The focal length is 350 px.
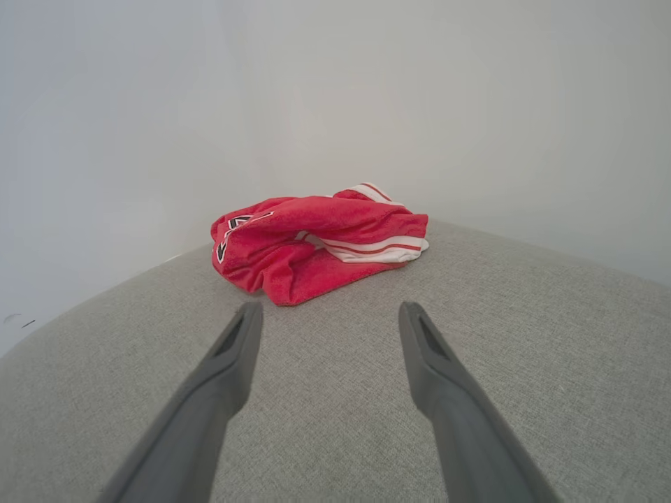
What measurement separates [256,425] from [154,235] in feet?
2.92

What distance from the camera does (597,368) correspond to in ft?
0.71

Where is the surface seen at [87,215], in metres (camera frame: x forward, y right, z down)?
(0.834, -0.613, -0.089)

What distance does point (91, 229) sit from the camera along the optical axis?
2.792ft

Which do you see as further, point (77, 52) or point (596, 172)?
point (77, 52)

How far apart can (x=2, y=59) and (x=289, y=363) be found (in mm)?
865

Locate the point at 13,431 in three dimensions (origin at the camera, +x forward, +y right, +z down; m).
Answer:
(0.239, -0.235, 0.132)

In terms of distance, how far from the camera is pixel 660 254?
0.42m

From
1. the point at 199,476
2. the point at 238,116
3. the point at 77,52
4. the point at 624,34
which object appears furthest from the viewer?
the point at 238,116

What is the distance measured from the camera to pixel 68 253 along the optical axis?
0.84 metres

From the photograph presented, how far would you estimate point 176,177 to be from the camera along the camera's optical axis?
94.0 cm

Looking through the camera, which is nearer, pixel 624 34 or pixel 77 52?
pixel 624 34

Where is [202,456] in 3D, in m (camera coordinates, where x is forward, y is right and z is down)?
(0.067, -0.026, 0.040)

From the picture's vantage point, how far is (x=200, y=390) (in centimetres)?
7.5

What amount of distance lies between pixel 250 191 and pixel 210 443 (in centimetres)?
108.4

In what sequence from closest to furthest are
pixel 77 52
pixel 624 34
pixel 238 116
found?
pixel 624 34 < pixel 77 52 < pixel 238 116

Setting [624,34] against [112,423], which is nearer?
[112,423]

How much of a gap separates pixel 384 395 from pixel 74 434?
8.36 inches

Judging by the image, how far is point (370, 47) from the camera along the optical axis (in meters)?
0.59

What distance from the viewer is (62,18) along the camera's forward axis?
2.194 feet

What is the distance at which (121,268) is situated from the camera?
0.93m

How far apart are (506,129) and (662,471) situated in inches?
17.29

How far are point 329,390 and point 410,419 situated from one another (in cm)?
5.2
